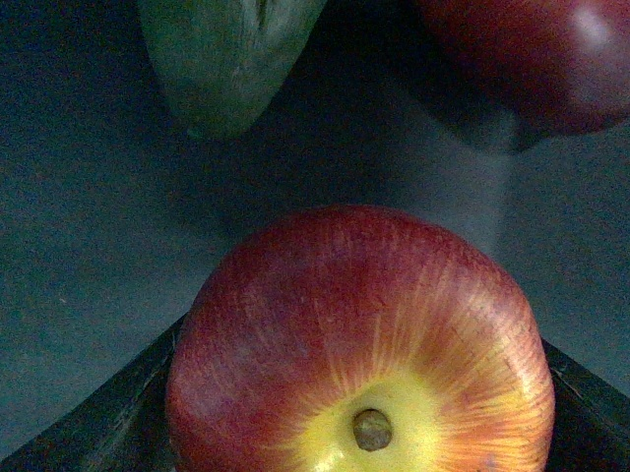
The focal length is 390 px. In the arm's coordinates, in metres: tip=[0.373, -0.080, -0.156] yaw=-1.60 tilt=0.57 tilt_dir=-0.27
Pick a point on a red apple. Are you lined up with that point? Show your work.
Red apple: at (345, 315)
Where the gripper would land: (346, 328)
Gap right in the picture: about -0.009 m
Gap up in the picture: about 0.010 m
Picture right, in the arm's axes = (cos(yaw), sin(yaw)) = (cos(-1.60), sin(-1.60)) = (-0.029, -1.000)
Picture up, in the arm's axes = (-sin(yaw), cos(yaw)) = (1.000, -0.029)
Move = gap right * picture right + gap up * picture up = -0.009 * (-0.029, -1.000) + 0.010 * (1.000, -0.029) = (0.010, 0.009) m
Goal = tip + move = (0.373, -0.080) + (0.010, 0.009) = (0.383, -0.071) m
Distance to move = sqrt(0.010^2 + 0.009^2) = 0.013 m
Lined up (within 0.02 m)? 0.013 < 0.02, so yes
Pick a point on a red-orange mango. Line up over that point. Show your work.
Red-orange mango: at (532, 59)
Where the gripper would land: (346, 328)
Gap right in the picture: about 0.052 m
Gap up in the picture: about 0.075 m
Picture right, in the arm's axes = (cos(yaw), sin(yaw)) = (cos(-1.60), sin(-1.60)) = (-0.029, -1.000)
Picture up, in the arm's axes = (-sin(yaw), cos(yaw)) = (1.000, -0.029)
Move = gap right * picture right + gap up * picture up = 0.052 * (-0.029, -1.000) + 0.075 * (1.000, -0.029) = (0.073, -0.054) m
Goal = tip + move = (0.373, -0.080) + (0.073, -0.054) = (0.446, -0.134) m
Distance to move = sqrt(0.073^2 + (-0.054)^2) = 0.091 m
Lined up already (within 0.02 m)? 0.091 >= 0.02, so no
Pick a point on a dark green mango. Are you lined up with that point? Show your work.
Dark green mango: at (221, 59)
Where the gripper would land: (346, 328)
Gap right in the picture: about -0.034 m
Gap up in the picture: about 0.071 m
Picture right, in the arm's axes = (cos(yaw), sin(yaw)) = (cos(-1.60), sin(-1.60)) = (-0.029, -1.000)
Picture up, in the arm's axes = (-sin(yaw), cos(yaw)) = (1.000, -0.029)
Move = gap right * picture right + gap up * picture up = -0.034 * (-0.029, -1.000) + 0.071 * (1.000, -0.029) = (0.072, 0.032) m
Goal = tip + move = (0.373, -0.080) + (0.072, 0.032) = (0.445, -0.048) m
Distance to move = sqrt(0.072^2 + 0.032^2) = 0.079 m
Lined up (within 0.02 m)? 0.079 >= 0.02, so no
